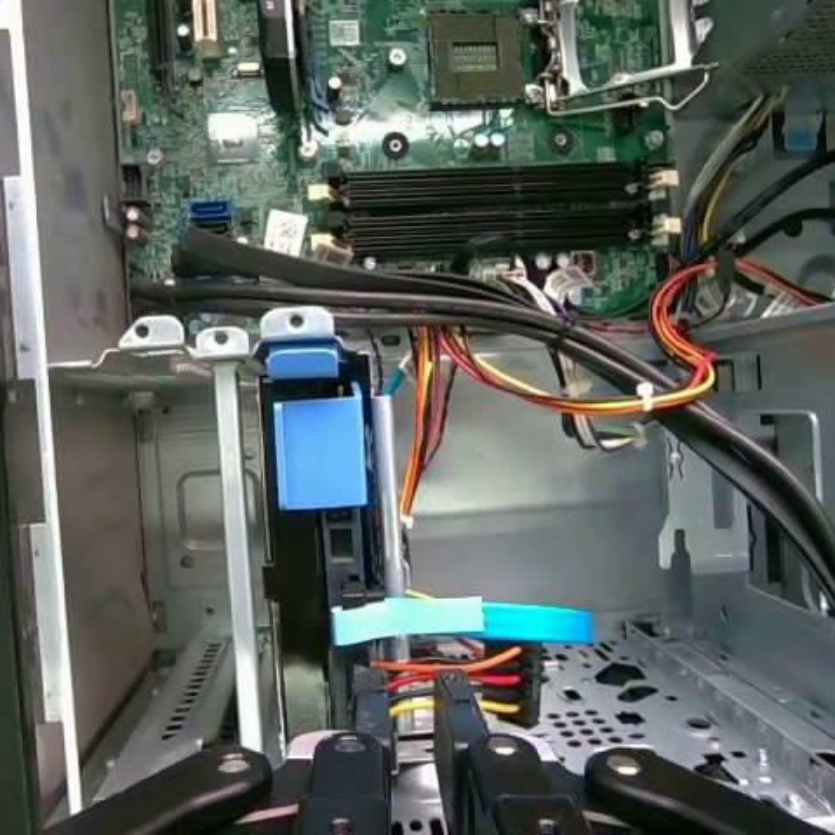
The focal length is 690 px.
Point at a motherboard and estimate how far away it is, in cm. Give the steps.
Position in the image: (367, 131)
Endpoints: (119, 130), (663, 162)
Apparent size = √((663 − 119)² + (162 − 130)²) = 545 px
Actual size ≈ 24.0 cm
Depth = focal length × actual size ÷ apparent size = 690 × 24.0 ÷ 545 = 30.4 cm
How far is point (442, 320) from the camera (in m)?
0.242
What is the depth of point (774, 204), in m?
0.324
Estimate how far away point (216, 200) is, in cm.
29.4
